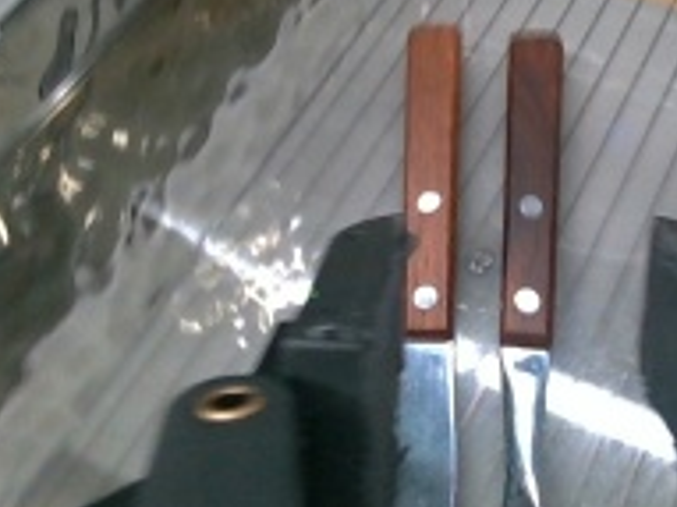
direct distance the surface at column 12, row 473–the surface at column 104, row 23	110 mm
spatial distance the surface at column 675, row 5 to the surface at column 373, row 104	104 mm
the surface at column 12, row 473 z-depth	200 mm
